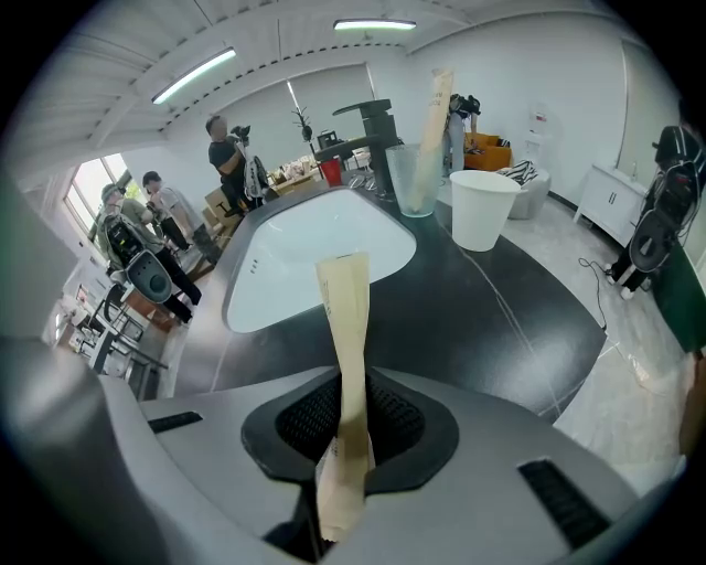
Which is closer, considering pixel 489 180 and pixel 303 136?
pixel 489 180

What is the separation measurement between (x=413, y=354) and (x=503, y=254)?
0.17 metres

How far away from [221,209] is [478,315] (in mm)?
4563

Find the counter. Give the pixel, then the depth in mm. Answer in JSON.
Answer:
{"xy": [496, 319], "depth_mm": 120}

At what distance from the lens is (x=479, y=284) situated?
0.483 ft

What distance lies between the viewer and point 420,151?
17.6 centimetres

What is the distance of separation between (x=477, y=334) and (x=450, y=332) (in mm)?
23

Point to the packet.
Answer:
[344,319]

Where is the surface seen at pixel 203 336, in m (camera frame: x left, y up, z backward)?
(0.233, -0.079, -0.200)

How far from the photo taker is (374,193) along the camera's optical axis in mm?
365

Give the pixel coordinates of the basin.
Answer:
[314, 248]

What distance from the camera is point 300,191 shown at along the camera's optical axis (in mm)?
617

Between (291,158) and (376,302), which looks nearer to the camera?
(376,302)

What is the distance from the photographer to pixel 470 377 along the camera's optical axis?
99mm

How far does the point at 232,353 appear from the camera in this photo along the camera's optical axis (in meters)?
0.17

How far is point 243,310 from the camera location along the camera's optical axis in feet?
0.79

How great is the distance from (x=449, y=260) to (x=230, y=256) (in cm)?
48.1

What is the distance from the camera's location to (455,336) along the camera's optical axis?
124 mm

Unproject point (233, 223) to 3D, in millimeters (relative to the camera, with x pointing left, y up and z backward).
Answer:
(2823, 1435, -3275)
